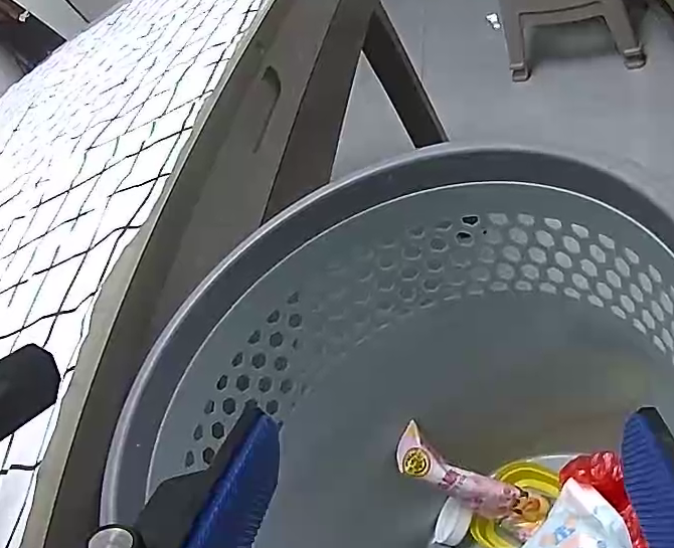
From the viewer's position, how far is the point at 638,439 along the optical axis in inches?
4.10

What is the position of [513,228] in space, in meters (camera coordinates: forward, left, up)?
(0.287, -0.084, 0.022)

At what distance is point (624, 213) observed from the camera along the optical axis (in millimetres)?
222

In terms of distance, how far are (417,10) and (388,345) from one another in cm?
219.6

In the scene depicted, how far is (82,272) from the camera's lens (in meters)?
0.33

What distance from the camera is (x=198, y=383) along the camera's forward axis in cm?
30.1

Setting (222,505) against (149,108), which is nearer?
(222,505)

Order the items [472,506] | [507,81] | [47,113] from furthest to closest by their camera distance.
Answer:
[507,81] → [47,113] → [472,506]

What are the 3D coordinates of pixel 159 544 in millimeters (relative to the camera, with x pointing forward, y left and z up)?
(81, 27, -38)

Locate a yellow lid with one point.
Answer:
(523,483)

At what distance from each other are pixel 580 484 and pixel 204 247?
265 mm

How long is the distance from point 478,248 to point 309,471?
0.16m

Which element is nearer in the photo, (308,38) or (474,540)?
(474,540)

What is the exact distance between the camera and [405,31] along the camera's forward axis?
2.18 m

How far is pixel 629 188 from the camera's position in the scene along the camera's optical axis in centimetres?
20.8

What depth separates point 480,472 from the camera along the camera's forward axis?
0.42 m

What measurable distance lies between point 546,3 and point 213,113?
1.34 metres

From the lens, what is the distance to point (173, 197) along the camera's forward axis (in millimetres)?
354
